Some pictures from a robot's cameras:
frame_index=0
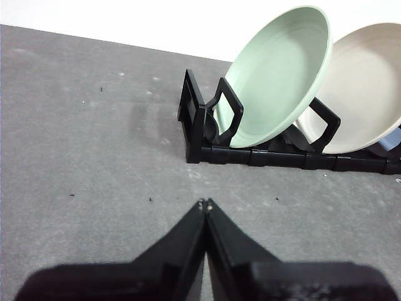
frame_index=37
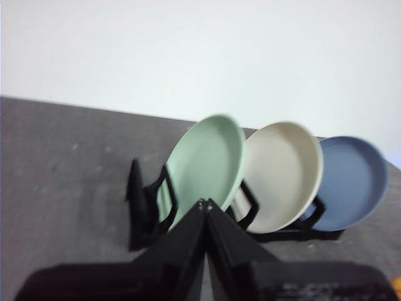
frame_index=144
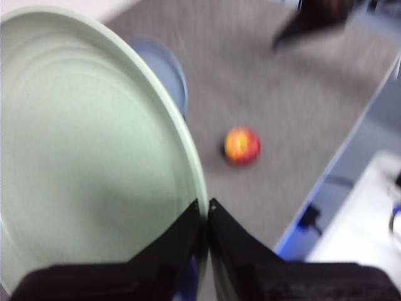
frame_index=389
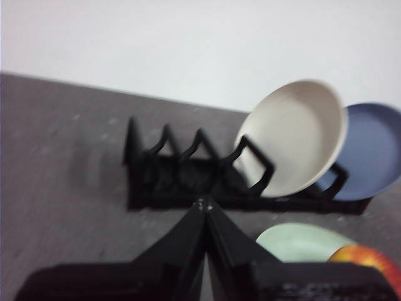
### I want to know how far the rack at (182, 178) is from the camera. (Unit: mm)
Looks like 411 mm.

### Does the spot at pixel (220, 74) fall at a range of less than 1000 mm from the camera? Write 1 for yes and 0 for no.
1

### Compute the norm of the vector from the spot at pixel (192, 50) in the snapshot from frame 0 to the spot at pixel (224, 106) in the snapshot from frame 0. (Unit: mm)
Around 359 mm.

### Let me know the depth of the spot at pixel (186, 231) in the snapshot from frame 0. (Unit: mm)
The depth is 98 mm.

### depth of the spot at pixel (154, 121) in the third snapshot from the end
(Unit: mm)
It's roughly 779 mm from the lens.

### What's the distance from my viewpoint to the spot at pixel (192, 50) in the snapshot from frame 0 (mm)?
I'd say 735 mm.

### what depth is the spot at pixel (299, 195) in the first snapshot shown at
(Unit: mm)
Roughly 356 mm from the viewpoint.

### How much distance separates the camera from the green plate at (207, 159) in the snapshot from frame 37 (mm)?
It's 475 mm away.

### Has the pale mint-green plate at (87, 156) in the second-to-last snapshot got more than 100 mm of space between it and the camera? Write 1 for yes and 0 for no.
1

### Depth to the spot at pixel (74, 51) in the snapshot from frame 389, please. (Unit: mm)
The depth is 655 mm.

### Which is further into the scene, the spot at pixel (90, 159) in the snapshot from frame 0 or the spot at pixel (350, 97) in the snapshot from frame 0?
The spot at pixel (350, 97) in the snapshot from frame 0, by depth.

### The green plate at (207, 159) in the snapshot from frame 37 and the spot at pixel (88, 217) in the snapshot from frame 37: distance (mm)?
Straight line: 205 mm.

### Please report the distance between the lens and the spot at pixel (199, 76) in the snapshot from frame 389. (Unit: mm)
The depth is 769 mm.

